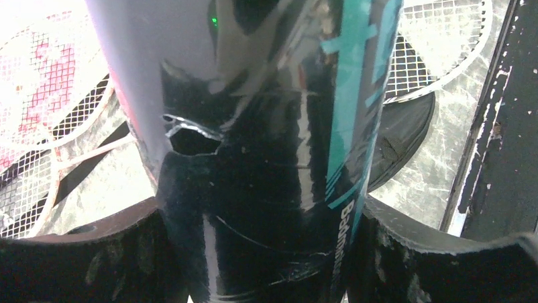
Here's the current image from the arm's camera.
Question: Turn the photo upside down with a half-turn. Is the white-framed racket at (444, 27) then to the left or right of the dark tube?
Answer: left

Question: From the viewpoint of someone looking back toward the camera, is the dark tube right of the white-framed racket?
Answer: yes

